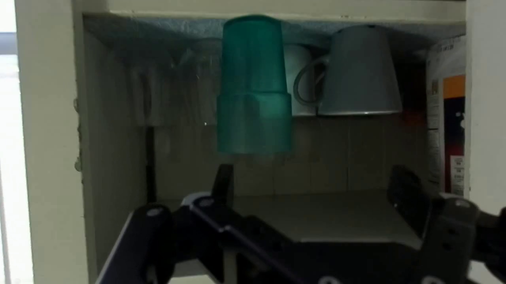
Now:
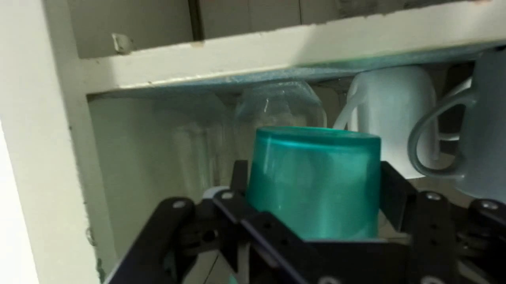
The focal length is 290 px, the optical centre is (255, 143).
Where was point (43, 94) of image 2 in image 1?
[56, 2]
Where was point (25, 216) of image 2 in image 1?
[24, 90]
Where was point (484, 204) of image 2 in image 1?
on the gripper
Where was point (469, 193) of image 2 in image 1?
[325, 112]
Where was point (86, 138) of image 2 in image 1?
[81, 41]
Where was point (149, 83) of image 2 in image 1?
[132, 11]
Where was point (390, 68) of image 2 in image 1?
[287, 43]
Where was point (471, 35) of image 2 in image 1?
[320, 12]
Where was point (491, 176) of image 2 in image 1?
[335, 100]
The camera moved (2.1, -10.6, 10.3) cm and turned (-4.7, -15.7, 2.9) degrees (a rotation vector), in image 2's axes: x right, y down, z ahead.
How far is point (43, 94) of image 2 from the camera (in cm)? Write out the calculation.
In image 1: (56, 2)
Lens distortion: small
Corrected for the turn = (56, 2) rotated by (4.7, 15.7, -2.9) degrees = (145, 1)
Parallax in x = 145 - 43 = 102 px
Pixels from centre = 145 - 255 = -110 px
Depth = (focal length * move right - pixels from centre * move ahead) / parallax = (290 * 2.1 - (-110) * 10.3) / 102 = (609 - (-1133)) / 102 = 1742 / 102 = 17.1 cm
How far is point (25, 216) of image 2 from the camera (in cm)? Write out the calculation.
In image 1: (24, 90)
Lens distortion: small
Corrected for the turn = (24, 90) rotated by (4.7, 15.7, -2.9) degrees = (128, 83)
Parallax in y = 83 - 216 = -133 px
Pixels from centre = 83 - 143 = -60 px
Depth = (focal length * move down - pixels from centre * move ahead) / parallax = (290 * (-10.6) - (-60) * 10.3) / (-133) = (-3074 - (-618)) / (-133) = -2456 / (-133) = 18.5 cm
